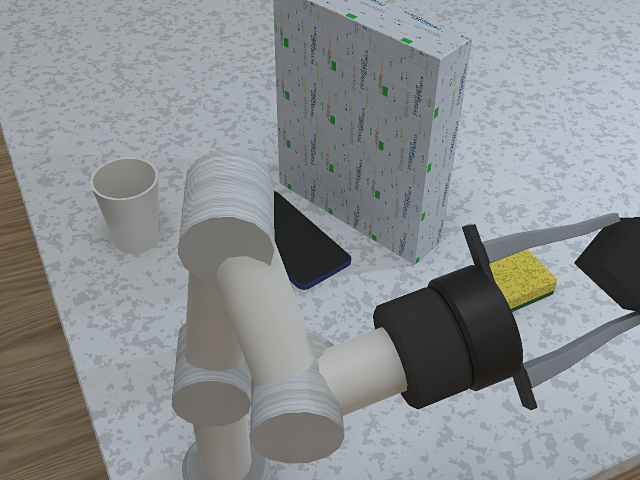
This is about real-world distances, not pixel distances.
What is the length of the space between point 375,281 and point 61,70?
0.628 m

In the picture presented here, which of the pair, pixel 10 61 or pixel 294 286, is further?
pixel 10 61

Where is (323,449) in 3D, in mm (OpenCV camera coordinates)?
(2, 135, 538)

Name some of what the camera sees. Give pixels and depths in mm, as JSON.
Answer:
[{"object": "phone", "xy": [305, 247], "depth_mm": 978}, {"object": "cup", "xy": [131, 213], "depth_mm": 925}]

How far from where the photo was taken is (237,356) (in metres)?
0.612

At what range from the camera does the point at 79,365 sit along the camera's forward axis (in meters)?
0.862

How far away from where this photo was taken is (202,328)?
583mm

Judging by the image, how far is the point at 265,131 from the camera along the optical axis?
1153mm

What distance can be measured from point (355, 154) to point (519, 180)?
264 mm

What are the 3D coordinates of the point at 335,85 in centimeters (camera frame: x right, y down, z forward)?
(1.7, -16.7, 89.8)

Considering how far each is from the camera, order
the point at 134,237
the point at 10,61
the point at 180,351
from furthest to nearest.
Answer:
1. the point at 10,61
2. the point at 134,237
3. the point at 180,351

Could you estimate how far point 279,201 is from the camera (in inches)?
40.78

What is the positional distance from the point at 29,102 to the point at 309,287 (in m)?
0.544

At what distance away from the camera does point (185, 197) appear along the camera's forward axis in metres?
0.530

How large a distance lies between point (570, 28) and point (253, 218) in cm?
102.5

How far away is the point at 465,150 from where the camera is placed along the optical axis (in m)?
1.126

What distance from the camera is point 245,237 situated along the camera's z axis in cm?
50.7

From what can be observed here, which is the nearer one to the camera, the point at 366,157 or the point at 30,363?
the point at 366,157
